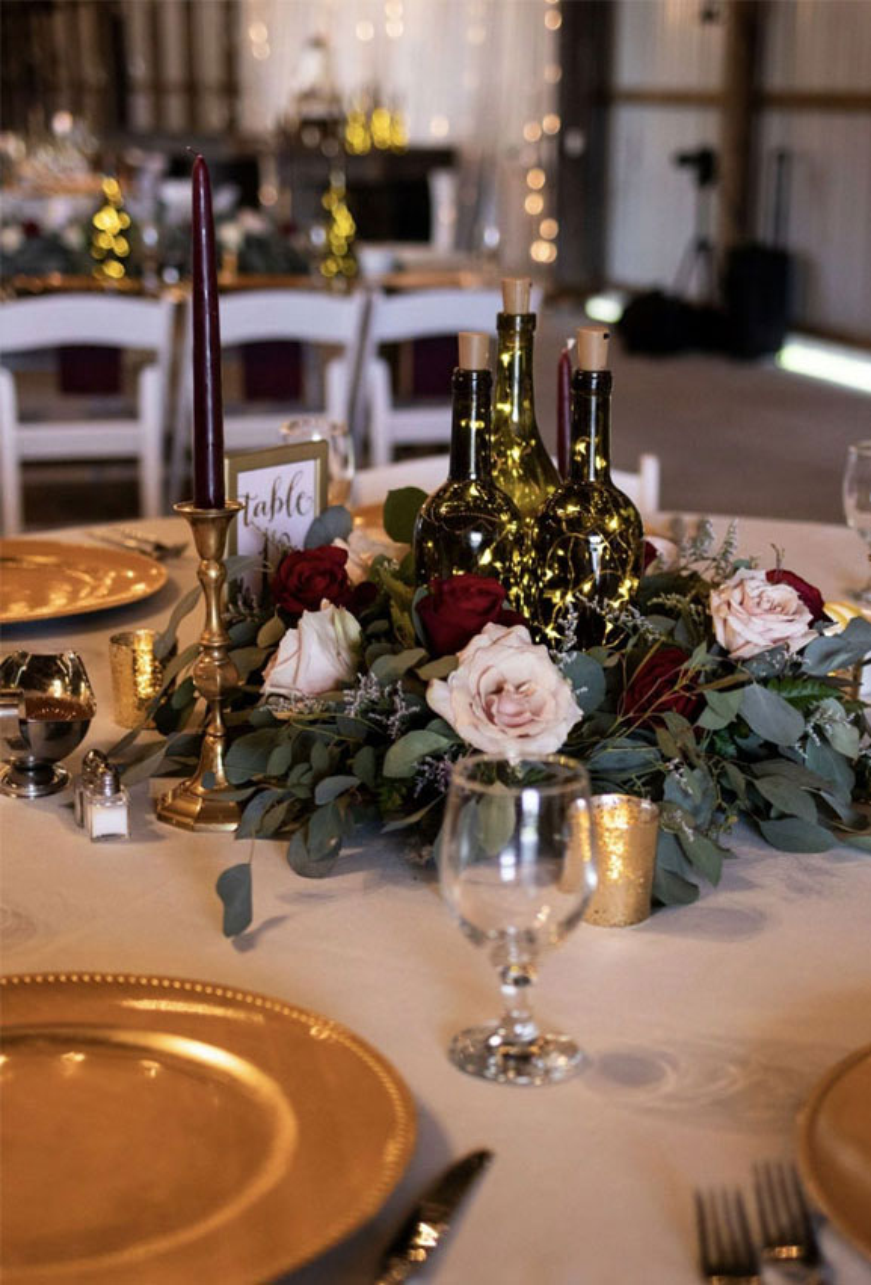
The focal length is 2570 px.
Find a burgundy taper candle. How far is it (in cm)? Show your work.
Position in the image: (206, 349)
Endpoints: (200, 156), (209, 506)
Span in the image = sqrt((209 - 200)^2 + (506 - 156)^2) = 350 px
True span ≈ 22.4 cm
Distance = focal length * true span / span in the image = 2570 * 22.4 / 350 = 164.5 cm
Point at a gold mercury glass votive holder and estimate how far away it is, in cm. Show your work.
Position in the image: (622, 859)
Endpoints: (618, 927), (628, 795)
Span in the image = sqrt((628 - 618)^2 + (927 - 795)^2) = 132 px
True span ≈ 8.3 cm
Distance = focal length * true span / span in the image = 2570 * 8.3 / 132 = 161.6 cm
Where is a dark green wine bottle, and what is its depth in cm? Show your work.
Position in the image: (587, 520)
Endpoints: (578, 647), (597, 326)
Span in the image = sqrt((597 - 578)^2 + (647 - 326)^2) = 322 px
True span ≈ 22.2 cm
Distance = focal length * true span / span in the image = 2570 * 22.2 / 322 = 177.2 cm
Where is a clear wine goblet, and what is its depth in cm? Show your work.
Position in the image: (518, 896)
Endpoints: (515, 1083), (521, 760)
Span in the image = sqrt((521 - 515)^2 + (1083 - 760)^2) = 323 px
True span ≈ 17.6 cm
Distance = focal length * true span / span in the image = 2570 * 17.6 / 323 = 140.0 cm
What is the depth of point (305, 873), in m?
1.671
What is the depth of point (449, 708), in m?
1.595
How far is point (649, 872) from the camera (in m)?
1.603
